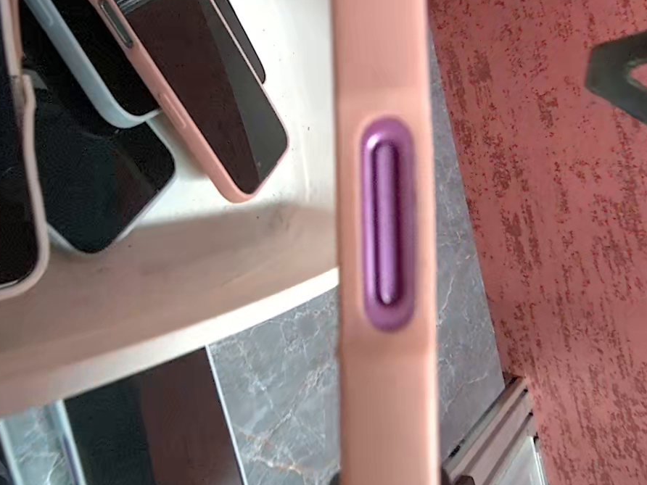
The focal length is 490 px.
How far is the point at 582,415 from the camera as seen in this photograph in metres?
0.591

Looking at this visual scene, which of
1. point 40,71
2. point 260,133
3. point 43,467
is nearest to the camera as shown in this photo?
point 43,467

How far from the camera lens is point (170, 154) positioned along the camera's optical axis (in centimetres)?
27.4

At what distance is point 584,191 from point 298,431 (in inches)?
17.38

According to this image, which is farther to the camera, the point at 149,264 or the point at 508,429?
the point at 508,429

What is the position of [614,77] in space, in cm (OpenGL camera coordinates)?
(10.7, 5.7, -16.4)

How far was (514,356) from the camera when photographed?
2.095 feet

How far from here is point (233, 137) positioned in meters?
0.271

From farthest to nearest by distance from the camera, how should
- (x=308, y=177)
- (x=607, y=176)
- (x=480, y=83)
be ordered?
1. (x=480, y=83)
2. (x=607, y=176)
3. (x=308, y=177)

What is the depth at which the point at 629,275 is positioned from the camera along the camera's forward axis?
0.536 meters

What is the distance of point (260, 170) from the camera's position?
0.923 ft

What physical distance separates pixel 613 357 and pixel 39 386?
60.3cm

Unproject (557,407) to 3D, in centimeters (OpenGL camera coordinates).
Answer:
(30.5, -20.1, -61.0)

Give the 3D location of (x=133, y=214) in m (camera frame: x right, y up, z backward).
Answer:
(-0.090, 0.014, -0.253)

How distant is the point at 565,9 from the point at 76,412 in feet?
1.989

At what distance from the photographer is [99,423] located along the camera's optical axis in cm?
22.7

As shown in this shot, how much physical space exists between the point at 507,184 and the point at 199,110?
47.2 cm

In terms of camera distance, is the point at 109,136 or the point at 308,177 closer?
the point at 109,136

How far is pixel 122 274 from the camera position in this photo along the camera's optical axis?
0.244 m

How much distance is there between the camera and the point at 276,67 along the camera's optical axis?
35.2 centimetres

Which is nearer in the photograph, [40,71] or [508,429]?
[40,71]

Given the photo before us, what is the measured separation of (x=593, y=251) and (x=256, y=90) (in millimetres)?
461

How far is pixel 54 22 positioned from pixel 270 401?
0.214m
